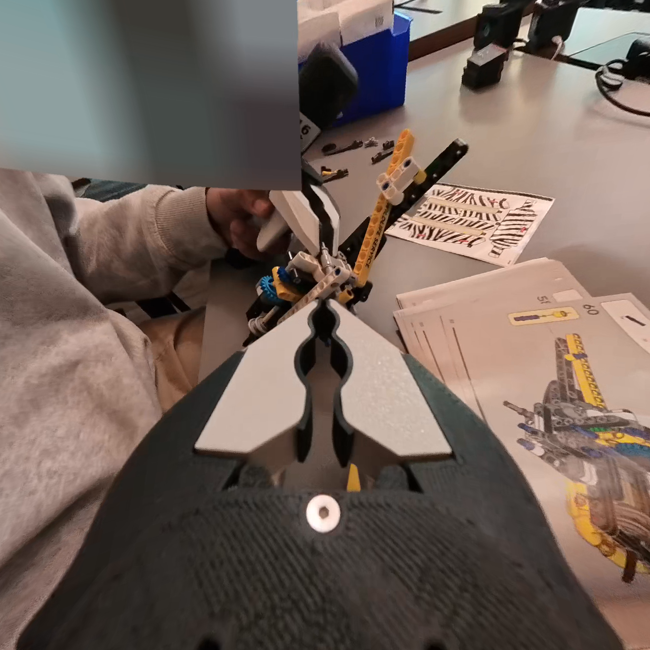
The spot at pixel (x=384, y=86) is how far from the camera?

Approximately 45.9 cm.

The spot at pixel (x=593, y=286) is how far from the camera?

Approximately 20.4 cm.

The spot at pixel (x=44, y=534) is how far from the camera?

Approximately 15.9 cm.

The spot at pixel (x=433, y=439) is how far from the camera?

Approximately 6.7 cm.

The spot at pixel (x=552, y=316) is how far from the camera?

Approximately 19.7 cm.

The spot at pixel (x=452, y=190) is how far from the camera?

Approximately 31.2 cm.

